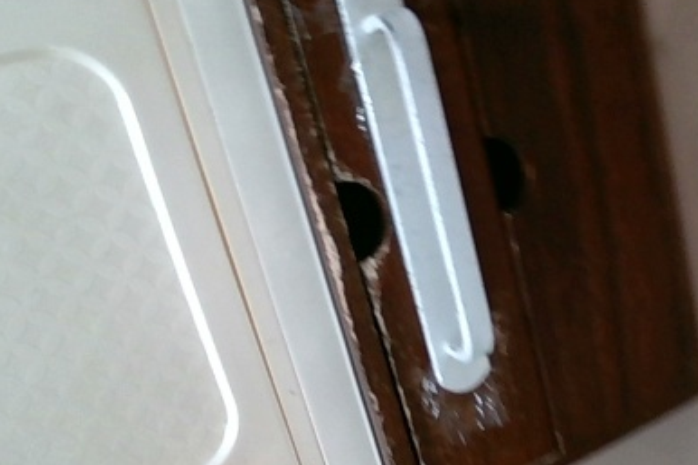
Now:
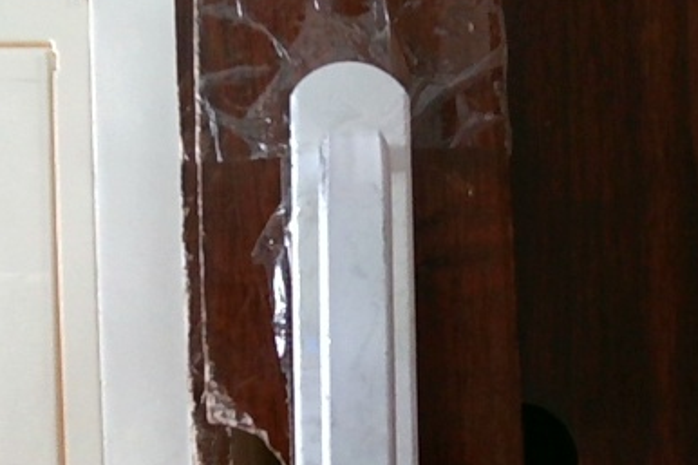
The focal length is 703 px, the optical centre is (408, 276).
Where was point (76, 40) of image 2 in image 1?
out of view
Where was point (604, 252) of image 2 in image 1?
[521, 35]
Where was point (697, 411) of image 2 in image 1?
[585, 122]
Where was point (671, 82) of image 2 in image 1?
out of view
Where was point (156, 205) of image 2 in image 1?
[239, 57]
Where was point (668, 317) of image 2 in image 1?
[561, 69]
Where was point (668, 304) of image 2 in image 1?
[560, 61]
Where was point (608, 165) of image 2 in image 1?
out of view
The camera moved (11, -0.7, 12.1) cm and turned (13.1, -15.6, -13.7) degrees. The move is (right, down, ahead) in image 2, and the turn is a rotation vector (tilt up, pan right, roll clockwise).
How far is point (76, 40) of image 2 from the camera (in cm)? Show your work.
In image 1: out of view, so can't triangulate
Depth by eye ~ 22.2 cm
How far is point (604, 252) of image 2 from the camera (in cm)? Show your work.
In image 1: (521, 35)
Lens distortion: small
Without the rotation = (521, 35) rotated by (-13.1, 15.6, 13.7) degrees = (759, 248)
Disparity in x = 759 - 604 = 155 px
Pixels from centre = 759 - 408 = 351 px
Depth = (focal length * move right - pixels from centre * move ahead) / disparity = (703 * 11 - 351 * 12.1) / 155 = (7733 - 4247.1) / 155 = 3485.9 / 155 = 22.5 cm
